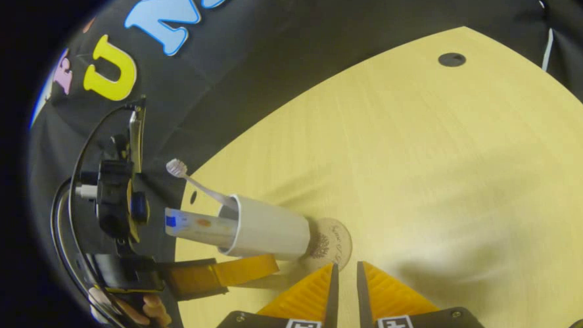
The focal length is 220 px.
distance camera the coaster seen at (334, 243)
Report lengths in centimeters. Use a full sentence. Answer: The coaster seen at (334, 243) has a depth from the camera of 26 centimeters.
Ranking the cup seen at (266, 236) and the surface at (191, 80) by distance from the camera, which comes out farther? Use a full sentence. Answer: Comparing the cup seen at (266, 236) with the surface at (191, 80), the object at greater depth is the surface at (191, 80).
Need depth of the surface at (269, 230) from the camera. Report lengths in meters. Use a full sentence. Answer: In this image, the depth of the surface at (269, 230) is roughly 0.23 meters.
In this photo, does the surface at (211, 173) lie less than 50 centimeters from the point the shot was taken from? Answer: Nope
